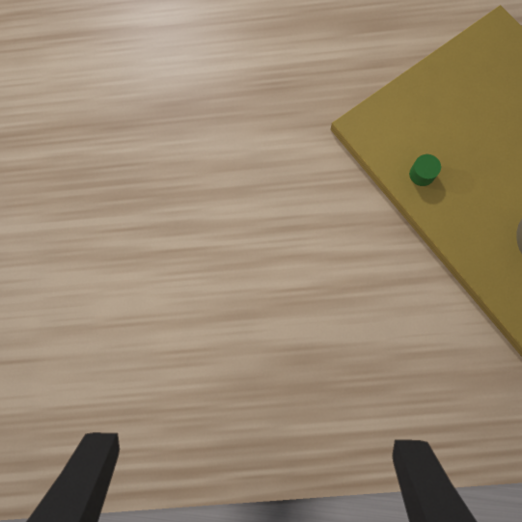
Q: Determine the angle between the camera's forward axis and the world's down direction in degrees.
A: 13
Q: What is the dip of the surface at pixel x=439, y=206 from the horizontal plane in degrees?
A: 0
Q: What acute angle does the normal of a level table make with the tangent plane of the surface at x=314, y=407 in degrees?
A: 90
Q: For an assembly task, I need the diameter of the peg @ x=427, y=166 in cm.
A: 1.4
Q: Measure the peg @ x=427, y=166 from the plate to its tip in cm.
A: 1.0
